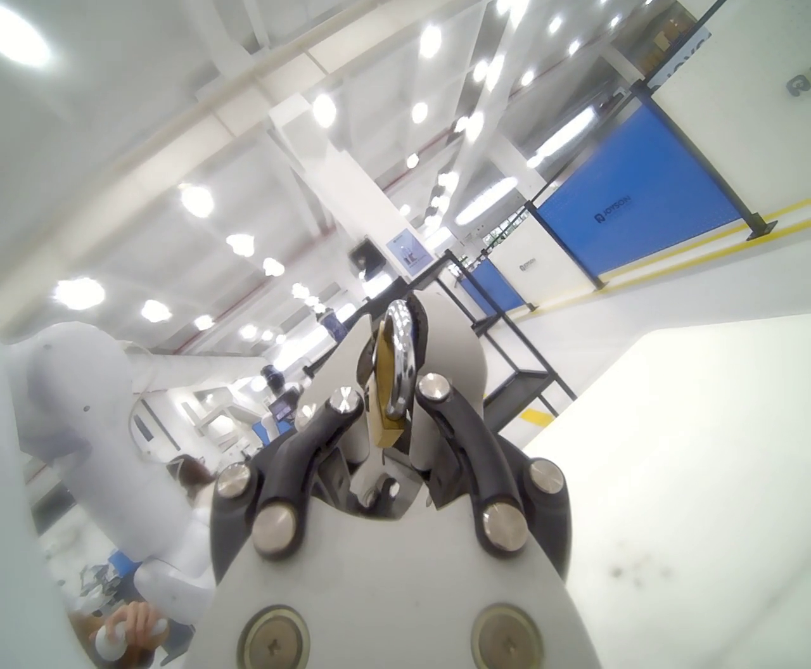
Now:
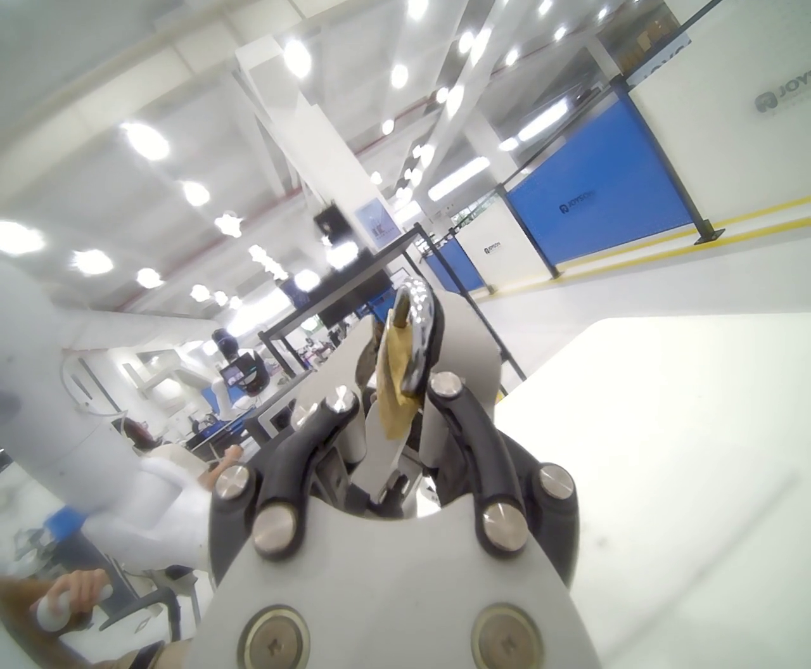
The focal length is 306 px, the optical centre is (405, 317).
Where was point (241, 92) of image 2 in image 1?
[277, 147]
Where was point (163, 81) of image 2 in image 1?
[208, 145]
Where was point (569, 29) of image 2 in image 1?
[583, 42]
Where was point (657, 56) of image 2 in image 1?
[678, 53]
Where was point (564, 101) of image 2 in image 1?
[586, 112]
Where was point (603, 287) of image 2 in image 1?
[652, 295]
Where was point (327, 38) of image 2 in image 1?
[349, 89]
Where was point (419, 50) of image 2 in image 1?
[436, 86]
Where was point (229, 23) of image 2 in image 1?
[261, 87]
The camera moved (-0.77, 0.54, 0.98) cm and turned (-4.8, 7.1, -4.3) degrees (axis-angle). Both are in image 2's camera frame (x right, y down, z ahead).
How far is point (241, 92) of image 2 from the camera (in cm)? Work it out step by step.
Match in image 1: (277, 147)
Lens distortion: too large to triangulate
Depth by eye ≈ 386.0 cm
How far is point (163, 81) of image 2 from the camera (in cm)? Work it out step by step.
Match in image 1: (208, 145)
Lens distortion: too large to triangulate
Depth by eye ≈ 306.2 cm
